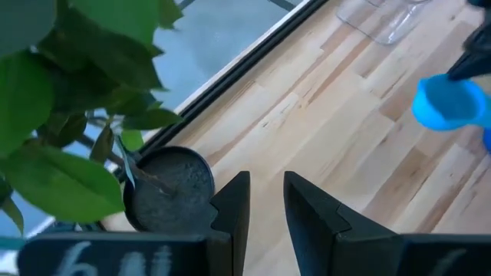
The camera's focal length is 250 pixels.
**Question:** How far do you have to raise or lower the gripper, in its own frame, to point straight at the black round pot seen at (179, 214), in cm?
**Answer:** 14.4 centimetres down

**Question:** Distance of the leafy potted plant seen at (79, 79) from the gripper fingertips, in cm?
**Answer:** Approx. 8.7 centimetres

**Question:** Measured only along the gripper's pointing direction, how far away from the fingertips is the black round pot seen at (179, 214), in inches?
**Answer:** Approx. 6.8 inches

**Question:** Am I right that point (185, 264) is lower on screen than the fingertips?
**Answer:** Yes

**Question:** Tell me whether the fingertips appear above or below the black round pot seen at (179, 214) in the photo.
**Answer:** Above

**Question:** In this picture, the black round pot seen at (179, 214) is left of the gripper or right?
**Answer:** Left

